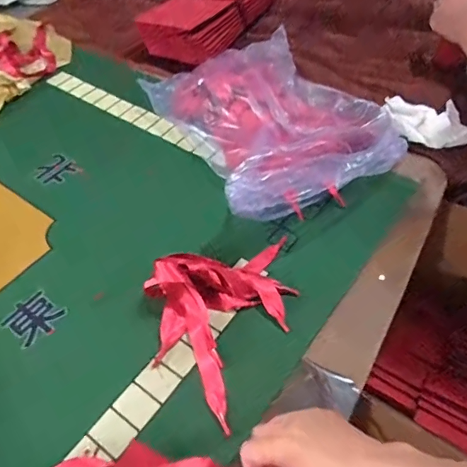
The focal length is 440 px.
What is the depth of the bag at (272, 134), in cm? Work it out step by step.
Edges: (139, 81), (406, 152)
True size ≈ 39.6 cm
Apparent size = √((406 - 139)² + (152 - 81)²) = 276 px
Distance = focal length · true size / apparent size = 440 · 39.6 / 276 = 63.1 cm
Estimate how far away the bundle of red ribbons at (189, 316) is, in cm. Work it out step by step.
Edges: (225, 264), (226, 436)
True size ≈ 18.6 cm
Apparent size = √((226 - 225)² + (436 - 264)²) = 172 px
Distance = focal length · true size / apparent size = 440 · 18.6 / 172 = 47.6 cm
